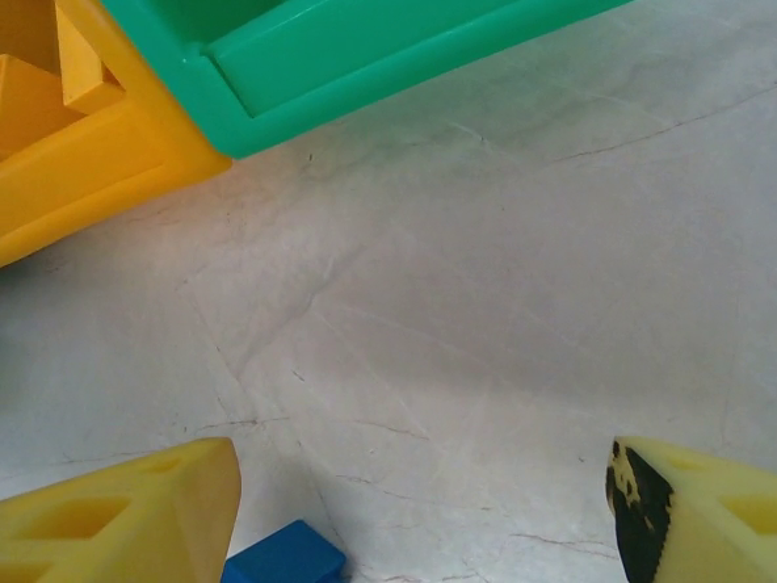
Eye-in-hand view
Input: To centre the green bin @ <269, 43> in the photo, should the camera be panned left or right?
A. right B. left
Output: B
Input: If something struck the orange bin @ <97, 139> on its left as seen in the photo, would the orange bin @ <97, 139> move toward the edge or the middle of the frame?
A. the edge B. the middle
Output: B
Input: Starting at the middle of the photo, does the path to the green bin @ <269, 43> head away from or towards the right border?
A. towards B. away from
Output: B
